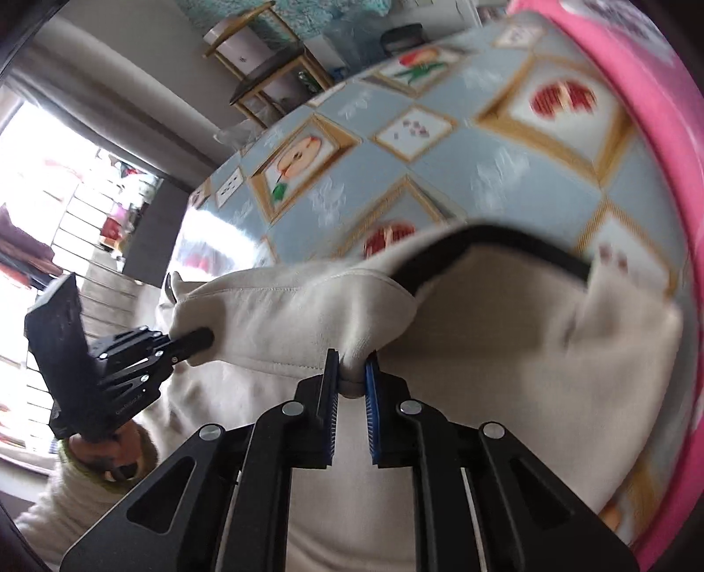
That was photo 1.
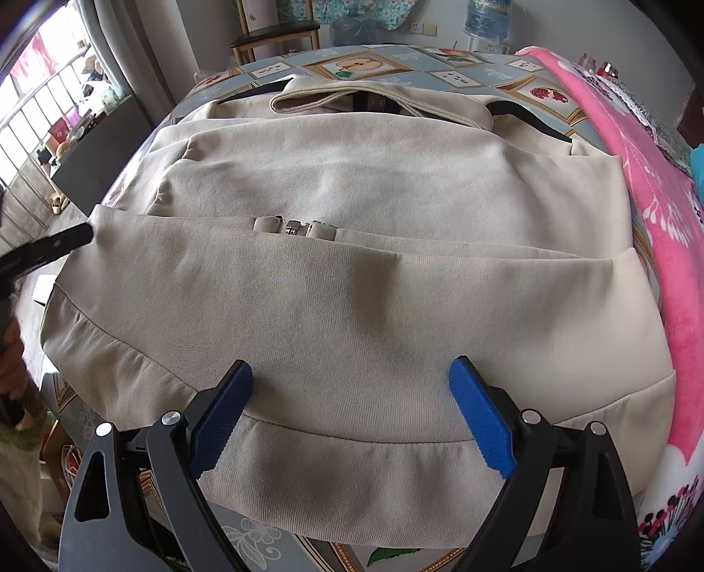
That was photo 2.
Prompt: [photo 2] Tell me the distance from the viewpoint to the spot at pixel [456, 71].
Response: About 11 inches

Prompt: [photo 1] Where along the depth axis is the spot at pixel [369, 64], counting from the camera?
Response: About 44 inches

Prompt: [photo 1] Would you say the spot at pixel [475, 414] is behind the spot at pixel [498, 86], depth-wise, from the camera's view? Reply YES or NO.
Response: NO

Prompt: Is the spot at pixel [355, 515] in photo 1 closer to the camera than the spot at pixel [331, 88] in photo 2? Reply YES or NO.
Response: YES

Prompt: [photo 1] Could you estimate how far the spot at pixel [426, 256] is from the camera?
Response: About 5 inches

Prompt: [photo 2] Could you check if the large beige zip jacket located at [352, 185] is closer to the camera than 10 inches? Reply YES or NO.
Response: YES

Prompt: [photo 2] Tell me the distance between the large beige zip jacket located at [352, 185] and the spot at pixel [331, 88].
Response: About 4 inches

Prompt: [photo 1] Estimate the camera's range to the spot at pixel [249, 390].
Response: About 8 inches

